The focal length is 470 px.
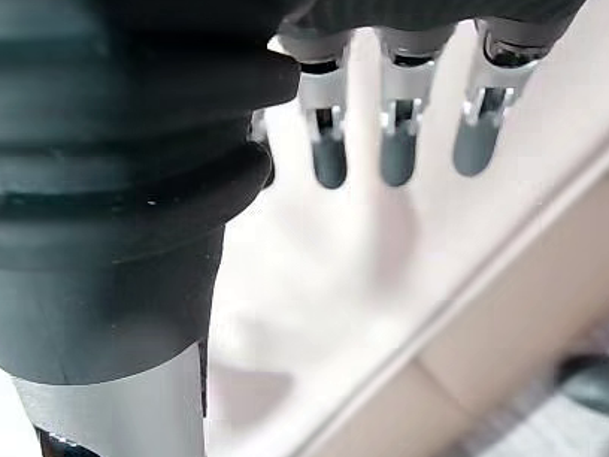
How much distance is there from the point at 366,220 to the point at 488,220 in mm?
94

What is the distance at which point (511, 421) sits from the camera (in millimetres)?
576

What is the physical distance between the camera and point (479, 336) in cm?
38.4

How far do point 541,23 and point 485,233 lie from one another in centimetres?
23.1

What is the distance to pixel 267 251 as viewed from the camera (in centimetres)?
29.4

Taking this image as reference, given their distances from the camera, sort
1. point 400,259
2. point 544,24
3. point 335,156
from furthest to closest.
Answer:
point 400,259 → point 335,156 → point 544,24

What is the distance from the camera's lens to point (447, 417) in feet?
1.31

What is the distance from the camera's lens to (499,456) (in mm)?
573

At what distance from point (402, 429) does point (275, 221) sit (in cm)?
24.7

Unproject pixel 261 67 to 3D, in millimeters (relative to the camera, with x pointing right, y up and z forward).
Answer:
(-5, 20, 64)

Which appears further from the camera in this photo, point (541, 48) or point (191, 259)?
point (541, 48)

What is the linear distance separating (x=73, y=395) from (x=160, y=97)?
0.133ft

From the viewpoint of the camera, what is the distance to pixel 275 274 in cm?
30.1

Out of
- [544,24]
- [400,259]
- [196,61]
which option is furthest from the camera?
[400,259]

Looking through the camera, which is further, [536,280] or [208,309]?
[536,280]

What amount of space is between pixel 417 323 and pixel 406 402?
0.297 feet

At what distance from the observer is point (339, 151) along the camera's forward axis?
0.551ft

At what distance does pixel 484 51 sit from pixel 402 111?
0.03 m

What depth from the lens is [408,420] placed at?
0.41 metres

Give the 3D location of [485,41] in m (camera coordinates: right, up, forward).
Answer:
(0.051, 0.051, 0.137)

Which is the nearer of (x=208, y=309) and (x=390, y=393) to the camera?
(x=208, y=309)

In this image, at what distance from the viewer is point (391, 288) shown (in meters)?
0.33

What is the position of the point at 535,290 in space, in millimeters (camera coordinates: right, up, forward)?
(189, -50, 372)
